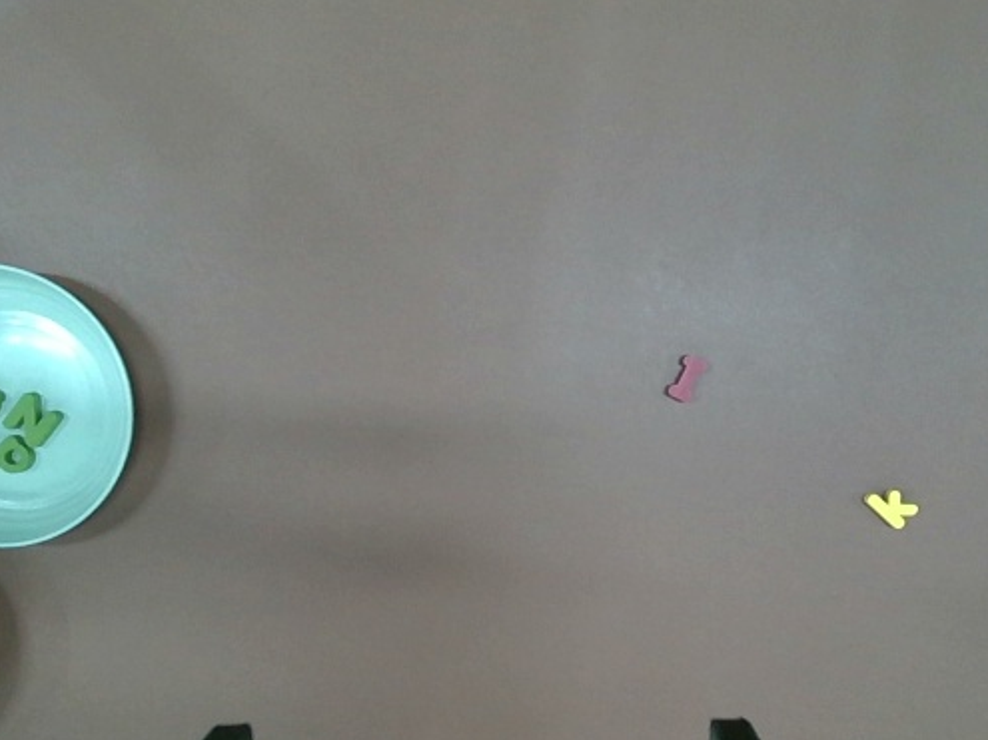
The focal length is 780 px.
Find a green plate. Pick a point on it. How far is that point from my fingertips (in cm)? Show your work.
Where the fingertips would meet: at (484, 729), depth ≈ 16.4 cm
Green plate: at (8, 375), depth ≈ 55.2 cm
Forward = object depth - fingertip depth = 55.2 - 16.4 = 38.8 cm
Right of the fingertips ≈ -36.8 cm
Down from the fingertips ≈ -11.2 cm
Straight-line distance = √(forward² + right² + down²) = √(38.8² + (-36.8)² + (-11.2)²) = 54.6 cm
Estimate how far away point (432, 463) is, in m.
0.562
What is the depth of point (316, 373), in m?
0.556
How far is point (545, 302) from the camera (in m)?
0.548
